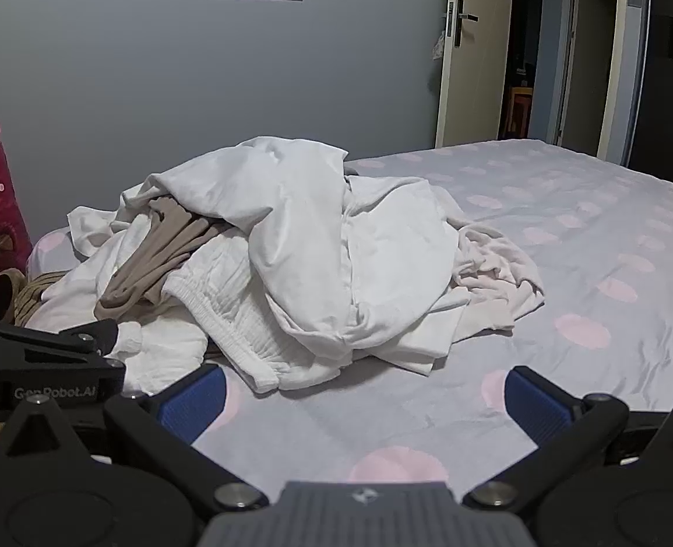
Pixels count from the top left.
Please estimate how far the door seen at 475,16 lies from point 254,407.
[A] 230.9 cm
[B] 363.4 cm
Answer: [A] 230.9 cm
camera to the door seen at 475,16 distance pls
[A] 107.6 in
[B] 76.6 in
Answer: [B] 76.6 in
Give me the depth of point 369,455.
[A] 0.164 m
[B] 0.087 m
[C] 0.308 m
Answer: [C] 0.308 m
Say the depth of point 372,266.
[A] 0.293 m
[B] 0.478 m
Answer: [B] 0.478 m
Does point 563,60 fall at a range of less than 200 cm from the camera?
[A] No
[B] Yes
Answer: [A] No
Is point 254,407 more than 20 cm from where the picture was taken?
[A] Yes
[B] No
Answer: [A] Yes
